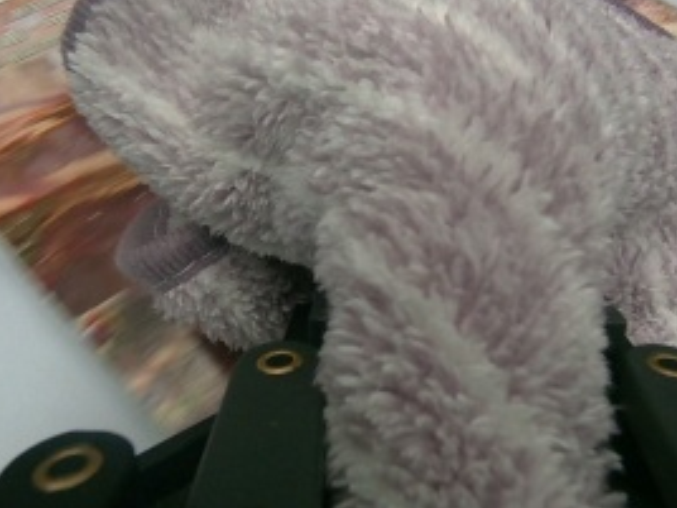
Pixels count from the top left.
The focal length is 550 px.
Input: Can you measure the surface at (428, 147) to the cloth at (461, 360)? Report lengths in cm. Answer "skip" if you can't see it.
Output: 2.7 cm
